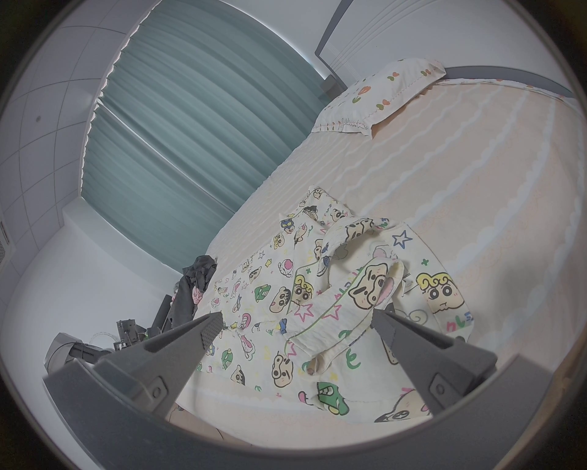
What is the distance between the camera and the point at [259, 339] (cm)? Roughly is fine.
24 cm
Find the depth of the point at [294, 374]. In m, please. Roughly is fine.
0.15 m
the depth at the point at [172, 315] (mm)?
606 mm
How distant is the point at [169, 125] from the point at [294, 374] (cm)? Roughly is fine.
203 cm
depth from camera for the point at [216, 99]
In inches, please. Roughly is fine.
43 in
